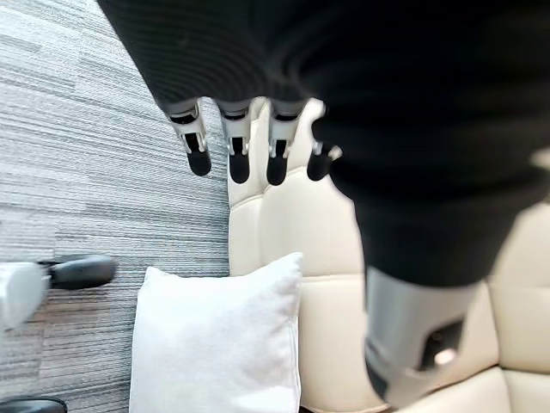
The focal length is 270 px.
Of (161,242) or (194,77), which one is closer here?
(194,77)

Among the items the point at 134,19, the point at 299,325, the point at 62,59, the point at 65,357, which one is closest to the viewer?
the point at 134,19

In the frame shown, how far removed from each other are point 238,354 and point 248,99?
0.400 m

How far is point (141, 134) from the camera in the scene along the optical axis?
708 millimetres

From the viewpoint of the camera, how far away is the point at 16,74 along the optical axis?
0.588m

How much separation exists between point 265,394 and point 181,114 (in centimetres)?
40.0

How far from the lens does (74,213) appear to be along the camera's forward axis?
592 mm

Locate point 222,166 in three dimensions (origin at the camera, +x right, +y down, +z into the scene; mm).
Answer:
(-179, -169, 813)

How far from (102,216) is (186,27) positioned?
683 mm

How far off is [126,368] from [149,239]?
28.6cm

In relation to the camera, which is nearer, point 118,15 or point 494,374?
point 118,15

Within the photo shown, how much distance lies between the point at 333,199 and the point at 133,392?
0.545 metres

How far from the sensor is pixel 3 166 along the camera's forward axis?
542 millimetres

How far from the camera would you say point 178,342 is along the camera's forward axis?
0.477 metres

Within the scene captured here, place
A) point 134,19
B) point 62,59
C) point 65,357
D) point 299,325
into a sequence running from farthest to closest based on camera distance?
point 62,59 → point 65,357 → point 299,325 → point 134,19

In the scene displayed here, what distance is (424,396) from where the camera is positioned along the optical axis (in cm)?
49.2

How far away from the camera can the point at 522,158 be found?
48 millimetres

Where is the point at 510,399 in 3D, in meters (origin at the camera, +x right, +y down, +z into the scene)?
(0.585, 0.454, 0.680)

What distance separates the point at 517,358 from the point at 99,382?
3.257ft

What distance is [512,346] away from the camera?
695mm

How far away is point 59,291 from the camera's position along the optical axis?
550 mm

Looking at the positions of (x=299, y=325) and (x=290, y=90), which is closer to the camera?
(x=290, y=90)

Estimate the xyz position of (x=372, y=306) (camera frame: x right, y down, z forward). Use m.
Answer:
(0.023, 0.021, 0.068)
